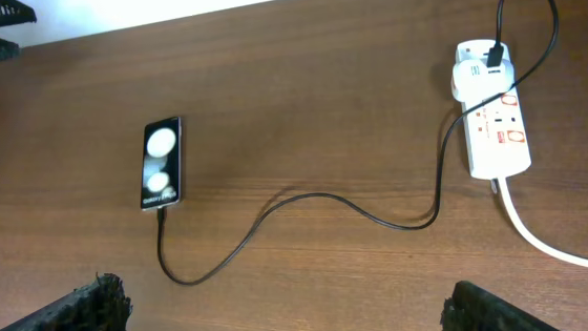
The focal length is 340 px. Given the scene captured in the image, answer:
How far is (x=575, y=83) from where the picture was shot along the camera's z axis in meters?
0.460

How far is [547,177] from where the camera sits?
418mm

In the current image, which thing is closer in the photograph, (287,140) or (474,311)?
(474,311)

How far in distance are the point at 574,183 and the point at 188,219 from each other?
0.513 m

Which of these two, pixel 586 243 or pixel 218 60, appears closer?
pixel 586 243

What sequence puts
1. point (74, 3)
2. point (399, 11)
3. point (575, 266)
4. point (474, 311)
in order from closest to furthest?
point (474, 311) < point (575, 266) < point (399, 11) < point (74, 3)

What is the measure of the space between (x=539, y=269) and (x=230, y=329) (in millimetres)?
373

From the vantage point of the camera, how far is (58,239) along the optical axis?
560mm

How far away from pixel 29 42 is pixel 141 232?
66.0 cm

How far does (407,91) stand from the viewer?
0.518 m

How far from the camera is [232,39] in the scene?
665 millimetres

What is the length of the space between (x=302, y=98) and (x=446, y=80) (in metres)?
0.220

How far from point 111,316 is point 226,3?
719mm

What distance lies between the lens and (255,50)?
63.5 centimetres

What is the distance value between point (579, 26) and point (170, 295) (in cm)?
69.9

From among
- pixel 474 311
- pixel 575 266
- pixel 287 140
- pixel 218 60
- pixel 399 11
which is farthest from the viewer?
pixel 218 60

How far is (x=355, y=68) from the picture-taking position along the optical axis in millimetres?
562

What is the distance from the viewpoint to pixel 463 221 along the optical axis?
422mm

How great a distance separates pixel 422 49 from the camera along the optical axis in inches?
21.43

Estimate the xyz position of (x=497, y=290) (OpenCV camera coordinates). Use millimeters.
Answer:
(229, 141, 383)

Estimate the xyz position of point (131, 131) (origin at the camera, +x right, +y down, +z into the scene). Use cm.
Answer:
(-30.1, -6.2, 62.6)

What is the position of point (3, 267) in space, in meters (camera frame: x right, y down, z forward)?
(-0.493, 0.173, 0.564)

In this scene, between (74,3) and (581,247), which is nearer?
(581,247)
